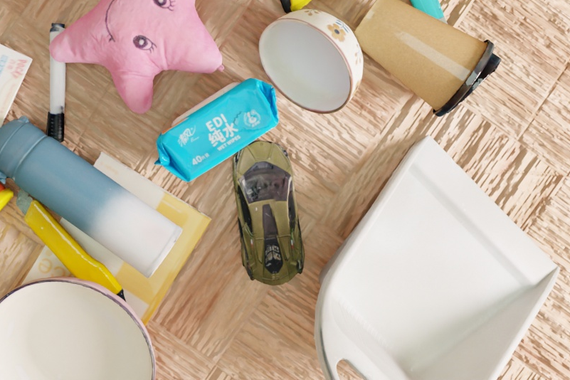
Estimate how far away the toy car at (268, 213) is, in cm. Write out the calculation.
Opposite edges: (256, 140), (276, 285)
Actual span: about 16.0 cm
Span in pixels = sqrt((276 - 256)^2 + (285 - 140)^2) = 146 px
Focal length: about 650 px
Distance = focal length * actual span / span in pixels = 650 * 16.0 / 146 = 71.2 cm
